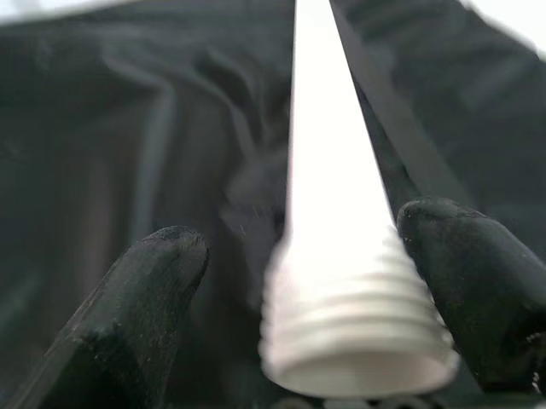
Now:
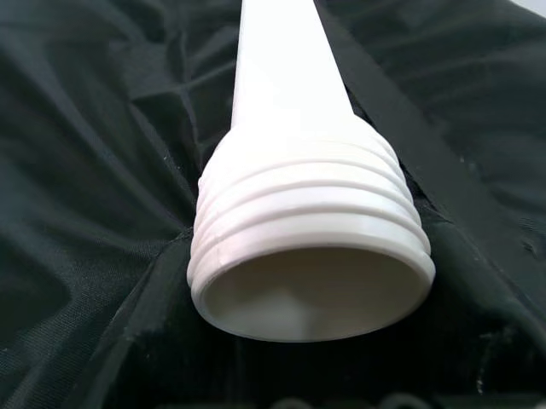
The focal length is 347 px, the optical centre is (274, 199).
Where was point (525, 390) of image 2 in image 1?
on the gripper
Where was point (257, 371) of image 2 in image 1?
out of view
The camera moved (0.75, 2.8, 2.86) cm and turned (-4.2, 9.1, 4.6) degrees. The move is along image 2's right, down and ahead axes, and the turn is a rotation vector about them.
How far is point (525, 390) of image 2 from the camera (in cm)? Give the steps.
Match in image 1: it moves with the camera, so can't triangulate
Depth by eye ≈ 5.7 cm
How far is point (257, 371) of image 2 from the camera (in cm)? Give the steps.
Match in image 1: out of view, so can't triangulate
Depth by eye ≈ 7.7 cm
